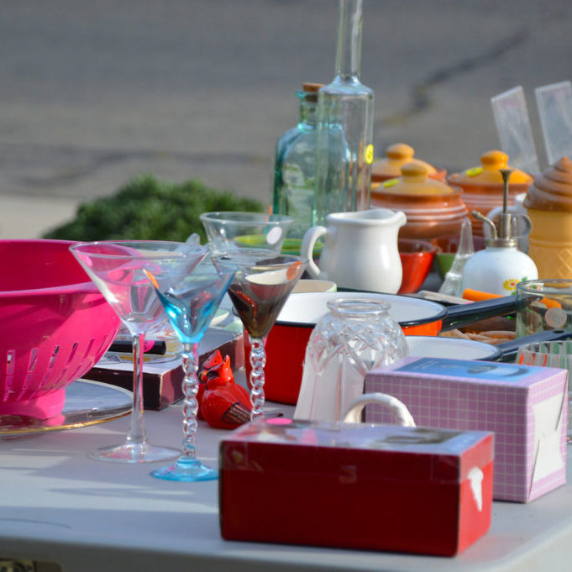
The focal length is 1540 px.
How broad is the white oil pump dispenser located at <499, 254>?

about 6.8 centimeters

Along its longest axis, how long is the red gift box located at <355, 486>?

about 17.4 centimeters

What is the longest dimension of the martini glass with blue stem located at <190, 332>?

about 15.5 centimeters

